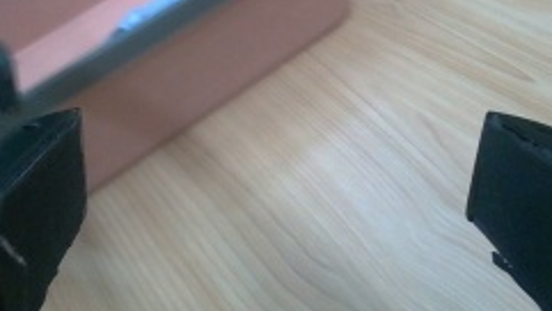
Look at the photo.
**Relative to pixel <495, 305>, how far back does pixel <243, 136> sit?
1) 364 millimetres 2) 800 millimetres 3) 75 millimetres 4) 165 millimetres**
3)

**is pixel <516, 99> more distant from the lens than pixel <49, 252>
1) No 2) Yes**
2)

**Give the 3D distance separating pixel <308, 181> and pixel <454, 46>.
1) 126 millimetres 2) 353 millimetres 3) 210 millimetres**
1)

